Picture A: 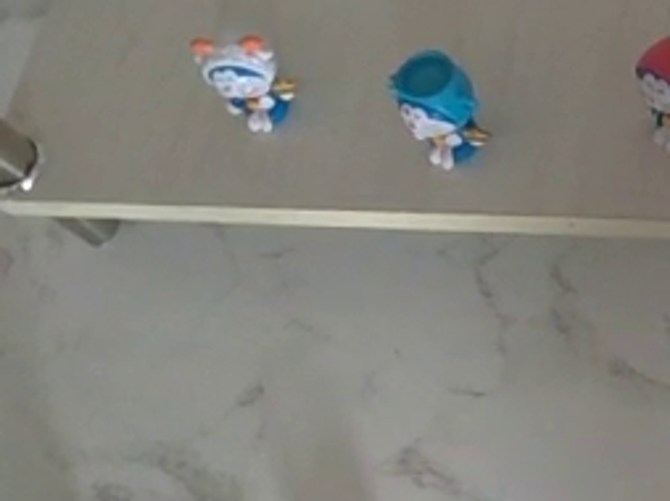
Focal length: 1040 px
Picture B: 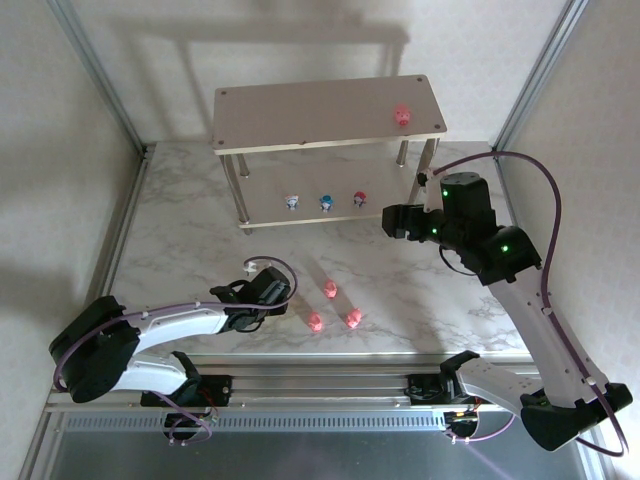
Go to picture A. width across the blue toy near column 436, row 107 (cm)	3
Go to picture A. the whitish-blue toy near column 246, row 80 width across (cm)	3
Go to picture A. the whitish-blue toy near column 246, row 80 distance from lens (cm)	42
